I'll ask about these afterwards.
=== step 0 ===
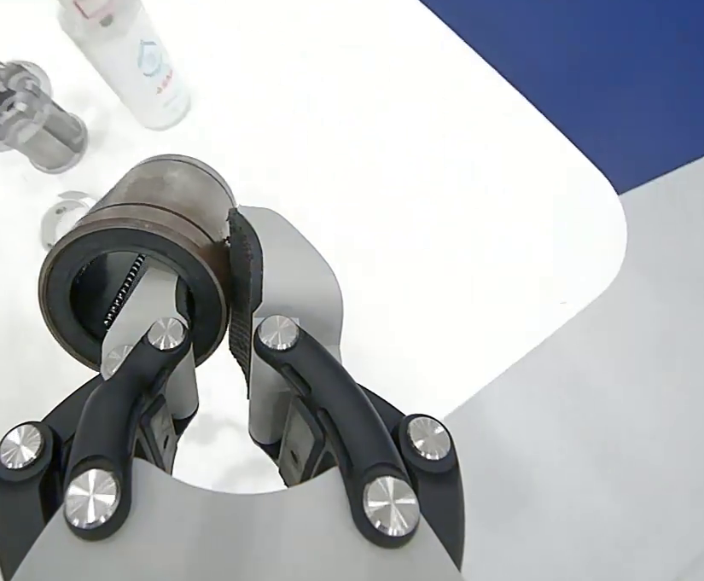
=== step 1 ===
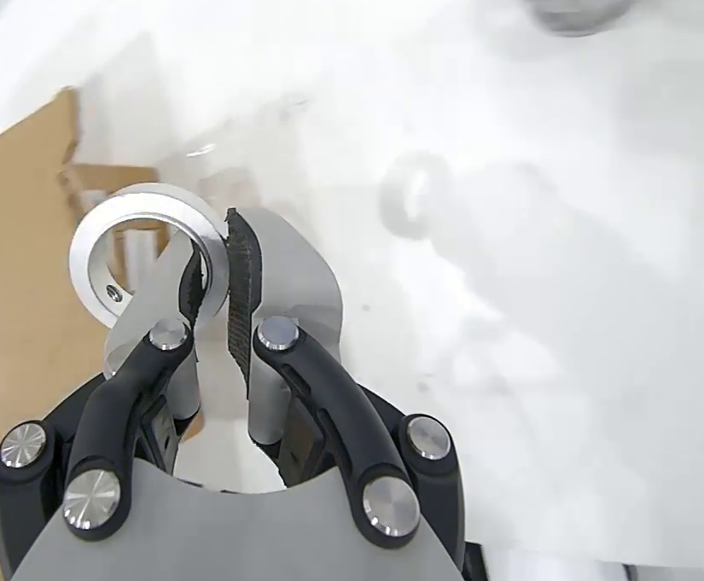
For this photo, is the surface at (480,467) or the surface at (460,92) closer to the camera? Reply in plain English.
Between the surface at (460,92) and the surface at (480,467), the nearer to the camera turns out to be the surface at (460,92).
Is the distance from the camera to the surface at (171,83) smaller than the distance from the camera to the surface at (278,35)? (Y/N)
N.
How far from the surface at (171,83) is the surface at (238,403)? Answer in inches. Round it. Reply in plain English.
The 3D distance between the surface at (238,403) and the surface at (171,83) comes to 11 inches.
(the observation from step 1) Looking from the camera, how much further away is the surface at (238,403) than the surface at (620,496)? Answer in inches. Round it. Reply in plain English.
Compared with the surface at (620,496), the surface at (238,403) is farther from the lens by 4 inches.
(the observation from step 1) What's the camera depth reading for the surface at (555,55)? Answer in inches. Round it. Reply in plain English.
The surface at (555,55) is at a depth of 8 inches.
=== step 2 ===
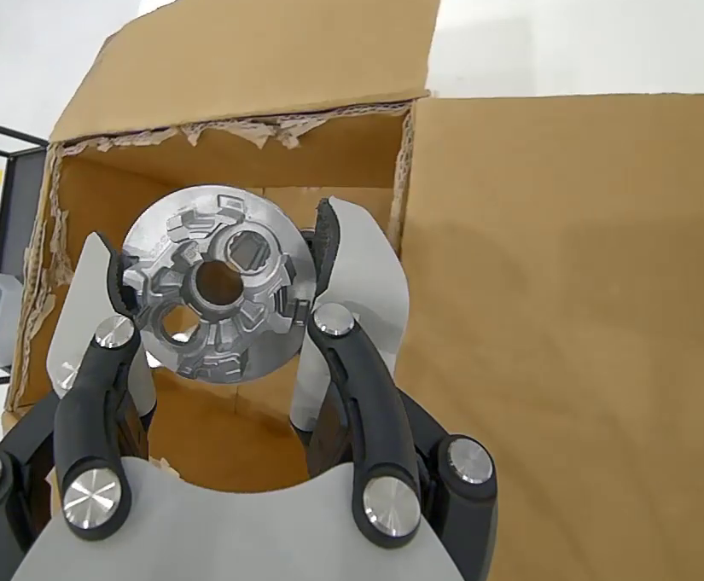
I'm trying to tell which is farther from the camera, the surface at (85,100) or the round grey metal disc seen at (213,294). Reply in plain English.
Out of the surface at (85,100) and the round grey metal disc seen at (213,294), the one further from the camera is the surface at (85,100).
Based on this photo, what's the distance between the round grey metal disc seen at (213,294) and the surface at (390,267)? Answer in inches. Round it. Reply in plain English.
Taking depth into account, the round grey metal disc seen at (213,294) and the surface at (390,267) are 2 inches apart.
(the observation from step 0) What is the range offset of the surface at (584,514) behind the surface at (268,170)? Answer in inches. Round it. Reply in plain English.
The surface at (584,514) is farther from the camera than the surface at (268,170) by 27 inches.
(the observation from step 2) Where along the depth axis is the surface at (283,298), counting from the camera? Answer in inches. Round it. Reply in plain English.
The surface at (283,298) is at a depth of 5 inches.
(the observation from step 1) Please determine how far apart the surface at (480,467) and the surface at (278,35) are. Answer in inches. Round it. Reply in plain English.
The Euclidean distance from the surface at (480,467) to the surface at (278,35) measures 12 inches.
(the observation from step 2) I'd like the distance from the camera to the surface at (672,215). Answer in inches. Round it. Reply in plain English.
The range from the camera to the surface at (672,215) is 6 inches.
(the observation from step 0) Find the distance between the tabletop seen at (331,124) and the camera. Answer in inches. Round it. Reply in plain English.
The range from the camera to the tabletop seen at (331,124) is 10 inches.
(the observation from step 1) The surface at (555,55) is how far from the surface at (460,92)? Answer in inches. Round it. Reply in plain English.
Taking depth into account, the surface at (460,92) and the surface at (555,55) are 2 inches apart.
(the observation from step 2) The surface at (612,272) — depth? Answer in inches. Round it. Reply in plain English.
From where the picture was taken, the surface at (612,272) is about 6 inches away.
